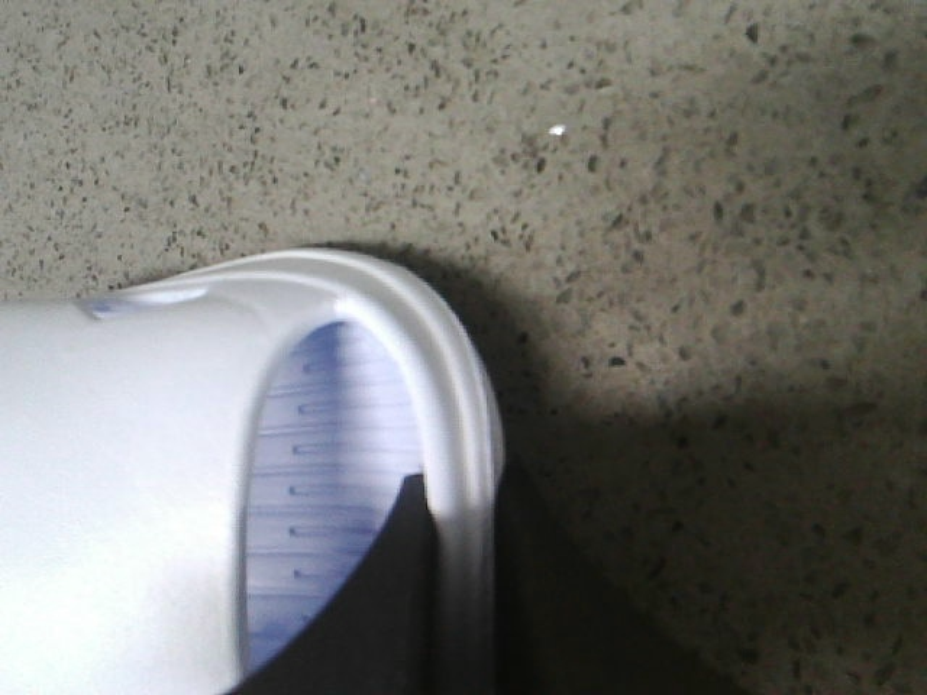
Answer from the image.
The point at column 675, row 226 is 0.0 cm above the work surface.
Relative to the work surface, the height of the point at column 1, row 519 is 3.8 cm.
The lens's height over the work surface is 12.6 cm.
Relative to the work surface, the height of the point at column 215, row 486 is 3.2 cm.
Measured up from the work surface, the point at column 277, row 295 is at 2.0 cm.
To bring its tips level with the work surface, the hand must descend 2.2 cm.
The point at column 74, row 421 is 3.3 cm above the work surface.
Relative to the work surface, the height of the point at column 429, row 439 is 3.5 cm.
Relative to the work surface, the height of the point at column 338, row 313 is 2.3 cm.
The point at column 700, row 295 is 0.0 cm above the work surface.
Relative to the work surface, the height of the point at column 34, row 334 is 3.0 cm.
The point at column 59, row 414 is 3.3 cm above the work surface.
